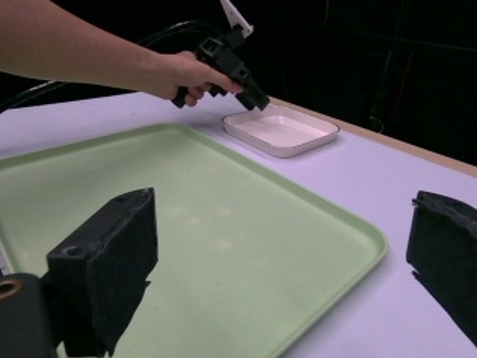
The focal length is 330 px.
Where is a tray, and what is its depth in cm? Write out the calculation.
Position in the image: (281, 130)
Edge pixels: (230, 115), (322, 145)
Apparent size = √((322 − 230)² + (145 − 115)²) = 97 px
Actual size ≈ 16.5 cm
Distance from the camera = focal length × actual size / apparent size = 330 × 16.5 / 97 = 56.1 cm
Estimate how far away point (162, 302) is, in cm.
23.8
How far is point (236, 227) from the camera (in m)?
0.317
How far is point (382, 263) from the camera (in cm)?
29.1
